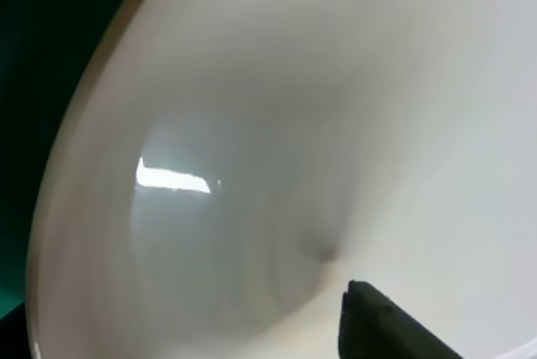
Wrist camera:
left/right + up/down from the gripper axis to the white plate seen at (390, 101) To center the white plate seen at (390, 101) on the tool axis, the gripper moves 0.033 metres right and 0.036 metres up.
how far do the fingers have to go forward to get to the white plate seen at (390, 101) The white plate seen at (390, 101) is 0.012 metres ahead.
